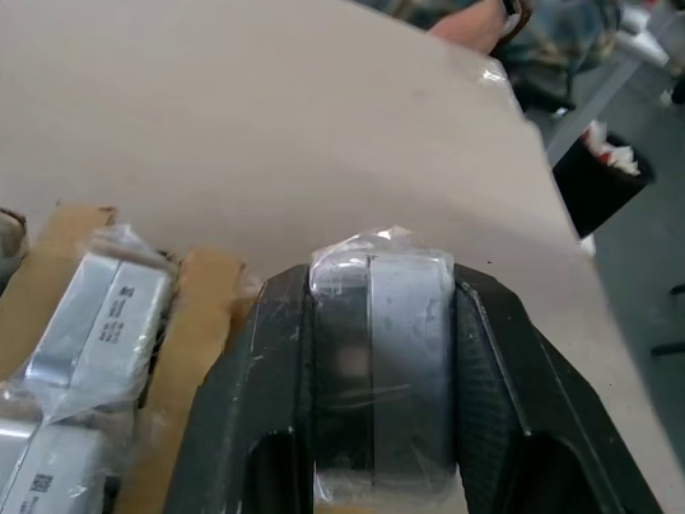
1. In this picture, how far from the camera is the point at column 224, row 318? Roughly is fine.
Roughly 6 in from the viewpoint.
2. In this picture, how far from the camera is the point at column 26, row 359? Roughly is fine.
Roughly 5 in from the viewpoint.
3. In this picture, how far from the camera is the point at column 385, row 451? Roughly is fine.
Roughly 3 in from the viewpoint.
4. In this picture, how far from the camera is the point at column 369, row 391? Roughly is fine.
Roughly 3 in from the viewpoint.
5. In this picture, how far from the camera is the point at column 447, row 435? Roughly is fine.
Roughly 3 in from the viewpoint.
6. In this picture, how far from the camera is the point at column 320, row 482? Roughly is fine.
Roughly 3 in from the viewpoint.
